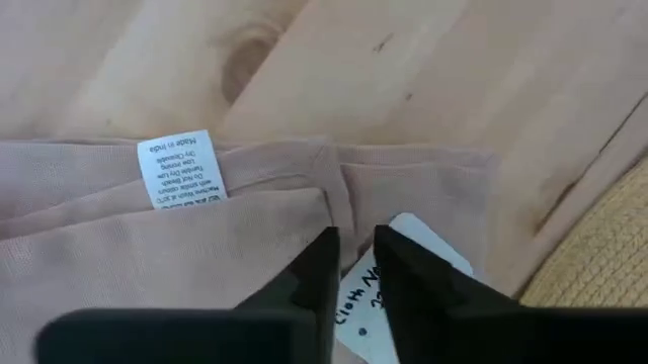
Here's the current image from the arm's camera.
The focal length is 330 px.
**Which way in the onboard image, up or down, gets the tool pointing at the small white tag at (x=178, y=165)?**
Up.

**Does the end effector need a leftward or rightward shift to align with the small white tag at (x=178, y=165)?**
Left.

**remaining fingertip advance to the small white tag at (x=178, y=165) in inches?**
0.5 in.

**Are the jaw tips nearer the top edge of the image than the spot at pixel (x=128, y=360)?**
Yes.

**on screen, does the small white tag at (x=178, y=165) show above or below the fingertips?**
Above.

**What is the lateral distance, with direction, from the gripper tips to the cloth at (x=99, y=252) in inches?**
3.5 in left.

